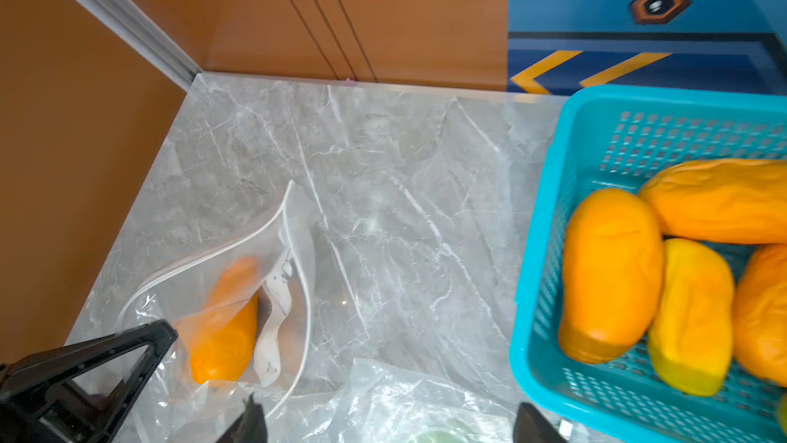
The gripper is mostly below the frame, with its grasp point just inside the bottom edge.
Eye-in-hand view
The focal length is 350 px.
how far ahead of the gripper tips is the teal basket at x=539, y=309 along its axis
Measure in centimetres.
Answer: ~17.8 centimetres
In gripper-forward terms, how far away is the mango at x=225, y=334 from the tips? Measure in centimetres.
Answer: ~22.9 centimetres
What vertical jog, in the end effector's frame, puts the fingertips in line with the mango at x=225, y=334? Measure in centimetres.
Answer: 18.5 centimetres down
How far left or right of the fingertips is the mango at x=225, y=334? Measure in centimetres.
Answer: 18.5 centimetres left
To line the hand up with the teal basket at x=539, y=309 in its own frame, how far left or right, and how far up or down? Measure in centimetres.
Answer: 12.8 centimetres right; 10.8 centimetres down
